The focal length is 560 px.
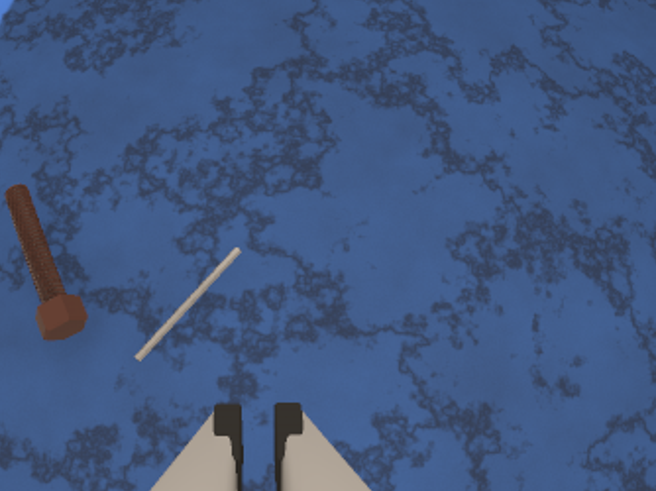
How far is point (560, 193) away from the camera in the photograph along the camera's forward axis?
258mm

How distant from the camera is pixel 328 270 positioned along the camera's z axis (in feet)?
0.77

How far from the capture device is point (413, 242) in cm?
24.2

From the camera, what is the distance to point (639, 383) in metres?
0.23

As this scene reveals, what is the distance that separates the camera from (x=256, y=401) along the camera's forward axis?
0.21 metres

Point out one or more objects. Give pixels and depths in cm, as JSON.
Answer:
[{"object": "bolt", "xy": [55, 305], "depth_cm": 19.9}]

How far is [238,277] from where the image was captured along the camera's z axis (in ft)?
0.75

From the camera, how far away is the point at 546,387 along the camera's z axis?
22.2cm

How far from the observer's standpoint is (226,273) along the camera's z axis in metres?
0.23
